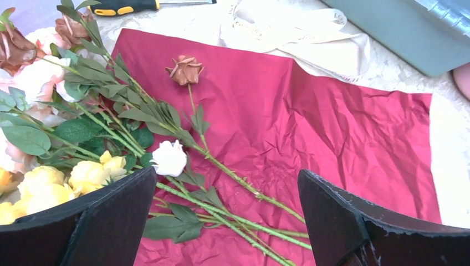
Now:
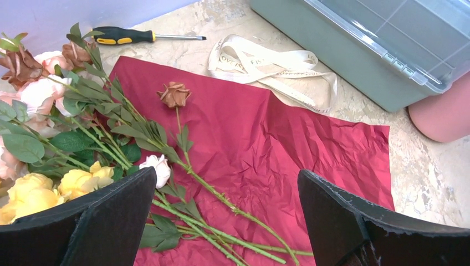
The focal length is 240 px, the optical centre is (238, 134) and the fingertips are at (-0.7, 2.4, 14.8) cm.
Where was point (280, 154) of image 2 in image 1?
[305, 132]
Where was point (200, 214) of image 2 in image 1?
[221, 202]
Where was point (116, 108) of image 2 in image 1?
[121, 90]
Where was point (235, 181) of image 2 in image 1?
[257, 163]
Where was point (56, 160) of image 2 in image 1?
[65, 151]
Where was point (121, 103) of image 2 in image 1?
[126, 84]
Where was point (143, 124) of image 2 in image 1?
[153, 106]
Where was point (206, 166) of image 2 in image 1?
[225, 148]
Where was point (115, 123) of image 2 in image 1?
[123, 107]
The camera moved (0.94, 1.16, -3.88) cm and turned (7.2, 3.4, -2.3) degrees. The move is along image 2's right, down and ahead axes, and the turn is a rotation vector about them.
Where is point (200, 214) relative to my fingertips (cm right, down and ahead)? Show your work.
Same point in image 1: (221, 202)
Lens distortion: small
Without the rotation = (221, 202) rotated by (-7.2, -3.4, 2.3) degrees = (202, 235)
Disparity in y = 235 − 214 = 21 px
Pixels from centre = 235 − 134 = 101 px
Depth = (focal length × move down − pixels from centre × move ahead) / disparity = (240 × 1.16 − 101 × (-3.88)) / 21 = (278.4 − (-391.88)) / 21 = 670.28 / 21 = 31.9 cm
Right of the camera ≈ -5.0 cm
Down from the camera ≈ 10.8 cm
Offset = (right, down, depth) − fingertips = (-5.0, 10.8, 31.9) − (-0.7, 2.4, 14.8) = (-4.3, 8.4, 17.1) cm
If I closed now, would that point be between the fingertips? no
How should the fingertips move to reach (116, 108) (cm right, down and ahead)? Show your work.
Same point in image 1: (121, 90)
Lens distortion: small, but there's too little parallax to triangulate reliably
Depth by eye ≈ 31.9 cm
Right of the camera ≈ -16.4 cm
Down from the camera ≈ -3.4 cm
Offset = (right, down, depth) − fingertips = (-16.4, -3.4, 31.9) − (-0.7, 2.4, 14.8) = (-15.7, -5.8, 17.1) cm
If I closed now, would that point be between the fingertips? no
